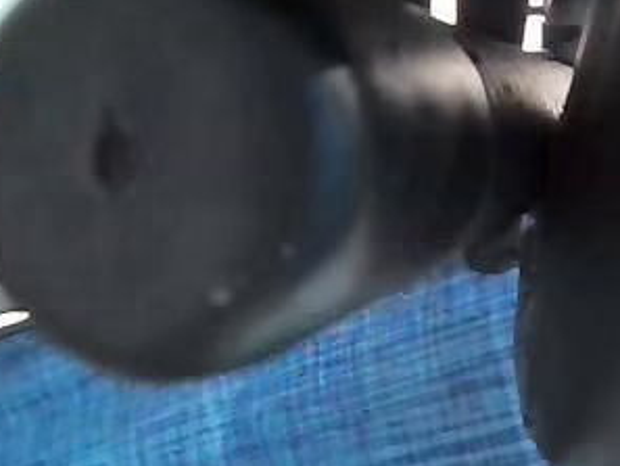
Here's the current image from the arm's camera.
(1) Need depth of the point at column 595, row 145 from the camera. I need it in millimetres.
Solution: Roughly 62 millimetres.
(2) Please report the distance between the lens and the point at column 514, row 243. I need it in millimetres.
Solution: Roughly 80 millimetres.
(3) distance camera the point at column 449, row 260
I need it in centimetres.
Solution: Roughly 7.1 centimetres.
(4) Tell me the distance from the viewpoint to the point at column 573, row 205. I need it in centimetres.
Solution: Roughly 6.7 centimetres.
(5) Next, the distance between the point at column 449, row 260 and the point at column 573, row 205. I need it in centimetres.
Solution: Roughly 1.5 centimetres.
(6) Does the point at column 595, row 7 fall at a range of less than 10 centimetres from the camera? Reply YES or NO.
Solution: YES.
